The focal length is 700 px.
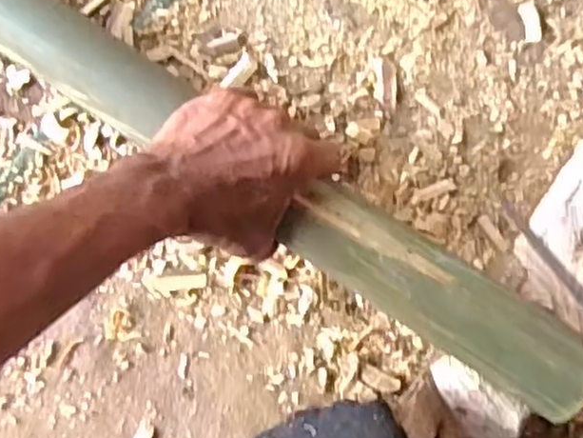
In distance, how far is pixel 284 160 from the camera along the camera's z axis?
0.44 m

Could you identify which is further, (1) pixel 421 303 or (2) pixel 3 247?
(1) pixel 421 303

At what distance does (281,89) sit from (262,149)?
0.13m

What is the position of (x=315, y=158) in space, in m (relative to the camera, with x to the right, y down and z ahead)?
(0.015, -0.040, 0.455)

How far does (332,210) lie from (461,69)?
7.26 inches

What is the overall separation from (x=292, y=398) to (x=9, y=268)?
0.936 feet

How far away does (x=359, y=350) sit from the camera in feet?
1.80

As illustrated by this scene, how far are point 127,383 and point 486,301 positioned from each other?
273 mm

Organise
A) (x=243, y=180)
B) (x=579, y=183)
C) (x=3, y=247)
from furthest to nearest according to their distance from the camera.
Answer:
(x=579, y=183)
(x=243, y=180)
(x=3, y=247)

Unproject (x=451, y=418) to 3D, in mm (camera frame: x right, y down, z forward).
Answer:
(114, 143, 535)

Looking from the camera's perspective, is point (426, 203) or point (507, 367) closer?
point (507, 367)

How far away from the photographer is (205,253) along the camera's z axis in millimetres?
549

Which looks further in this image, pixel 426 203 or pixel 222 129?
pixel 426 203

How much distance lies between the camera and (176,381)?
1.796 feet

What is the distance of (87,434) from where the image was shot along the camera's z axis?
1.778 ft

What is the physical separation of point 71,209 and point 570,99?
39.7cm

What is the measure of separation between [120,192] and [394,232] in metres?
0.18

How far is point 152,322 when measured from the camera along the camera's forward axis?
0.55m

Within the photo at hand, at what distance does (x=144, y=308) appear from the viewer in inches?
21.54

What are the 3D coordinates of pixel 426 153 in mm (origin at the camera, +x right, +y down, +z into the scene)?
(104, -52, 555)

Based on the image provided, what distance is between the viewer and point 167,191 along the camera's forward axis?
1.320 ft

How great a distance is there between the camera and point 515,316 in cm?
45.8

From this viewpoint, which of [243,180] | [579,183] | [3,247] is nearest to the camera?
[3,247]
